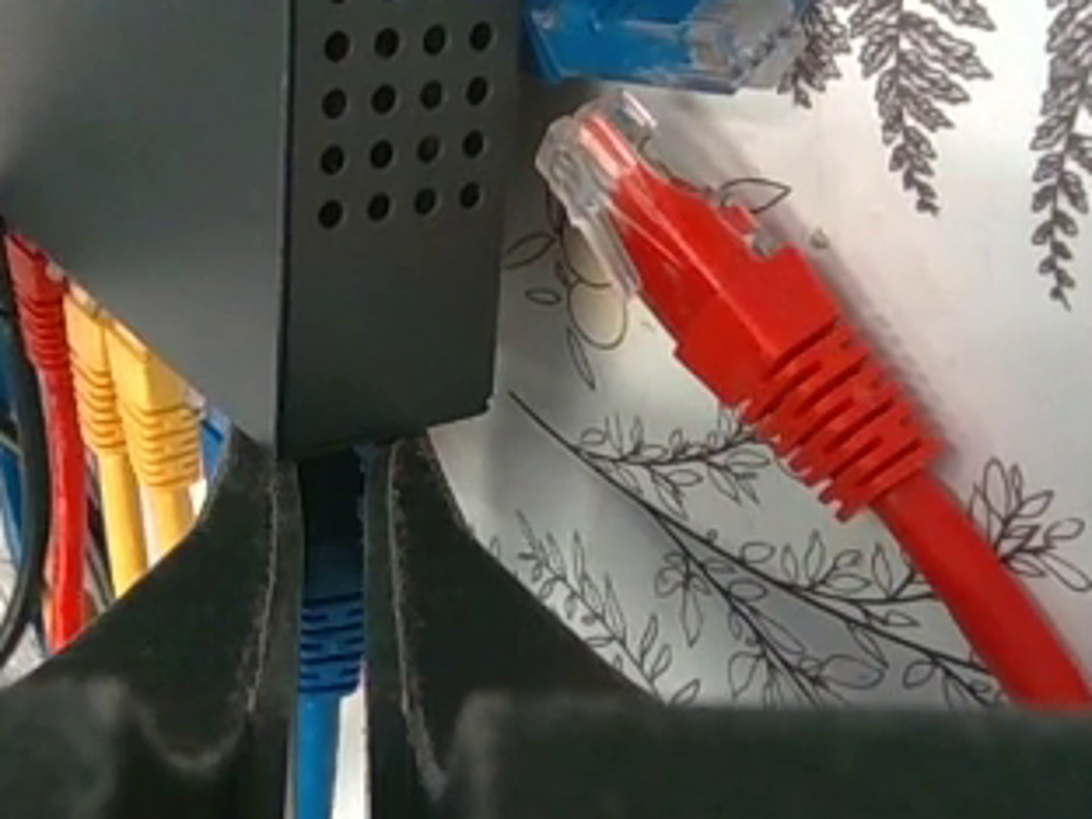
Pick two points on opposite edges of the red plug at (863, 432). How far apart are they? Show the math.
Physical span ≈ 6.1 cm
Edges: (560, 123), (1045, 618)
Span in the image = √((1045 − 560)² + (618 − 123)²) = 693 px
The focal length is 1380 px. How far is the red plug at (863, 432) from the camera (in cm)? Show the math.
Distance = focal length × physical span / span in the image = 1380 × 6.1 / 693 = 12.1 cm
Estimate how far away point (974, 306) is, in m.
0.11
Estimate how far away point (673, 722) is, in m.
0.03
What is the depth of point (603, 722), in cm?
3.4
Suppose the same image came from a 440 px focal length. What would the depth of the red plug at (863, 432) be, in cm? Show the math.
Distance = focal length × physical span / span in the image = 440 × 6.1 / 693 = 3.9 cm
